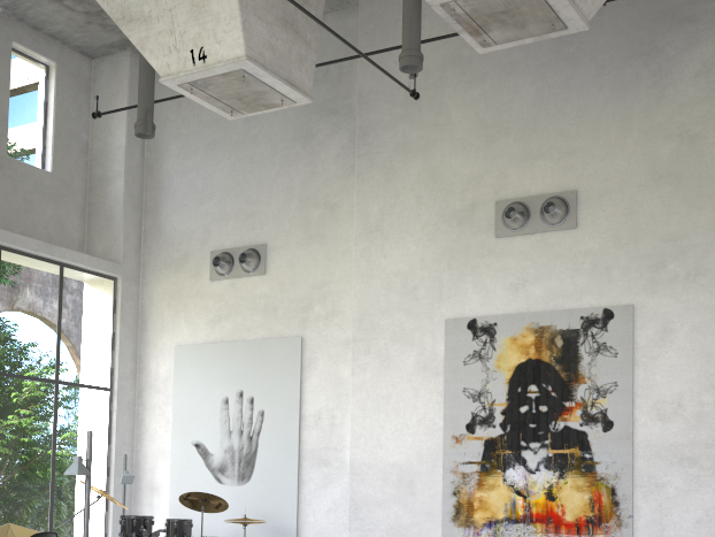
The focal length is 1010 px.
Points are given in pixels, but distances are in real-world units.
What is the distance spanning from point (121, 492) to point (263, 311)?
364 cm

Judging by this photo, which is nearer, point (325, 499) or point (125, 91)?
point (325, 499)

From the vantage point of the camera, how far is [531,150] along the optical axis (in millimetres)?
12725

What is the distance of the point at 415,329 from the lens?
13.0 metres

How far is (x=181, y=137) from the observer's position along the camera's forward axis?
53.6ft

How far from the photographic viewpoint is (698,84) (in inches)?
467

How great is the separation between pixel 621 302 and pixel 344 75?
551cm

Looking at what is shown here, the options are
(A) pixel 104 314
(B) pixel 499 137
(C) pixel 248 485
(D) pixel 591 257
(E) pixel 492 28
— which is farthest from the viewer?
(A) pixel 104 314

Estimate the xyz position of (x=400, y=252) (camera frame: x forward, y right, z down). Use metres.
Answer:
(13.35, 0.56, -0.20)

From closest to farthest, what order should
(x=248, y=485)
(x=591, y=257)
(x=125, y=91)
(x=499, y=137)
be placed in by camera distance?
1. (x=591, y=257)
2. (x=499, y=137)
3. (x=248, y=485)
4. (x=125, y=91)

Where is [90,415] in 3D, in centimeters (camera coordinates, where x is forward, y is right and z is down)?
(3553, -955, 521)

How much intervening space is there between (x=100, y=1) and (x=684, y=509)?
8.26 metres

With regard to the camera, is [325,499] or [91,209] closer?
[325,499]

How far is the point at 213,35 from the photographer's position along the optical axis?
34.1ft

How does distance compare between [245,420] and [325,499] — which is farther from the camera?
[245,420]

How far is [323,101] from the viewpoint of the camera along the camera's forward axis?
15.0 m

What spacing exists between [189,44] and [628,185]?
17.0 feet

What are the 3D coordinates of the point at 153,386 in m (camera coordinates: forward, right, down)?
(15.63, -3.19, 1.84)

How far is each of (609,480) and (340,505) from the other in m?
3.89

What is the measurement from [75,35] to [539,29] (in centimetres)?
886

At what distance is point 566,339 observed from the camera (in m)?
11.9

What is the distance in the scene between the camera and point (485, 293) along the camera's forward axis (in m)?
12.6

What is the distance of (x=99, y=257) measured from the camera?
1613 cm
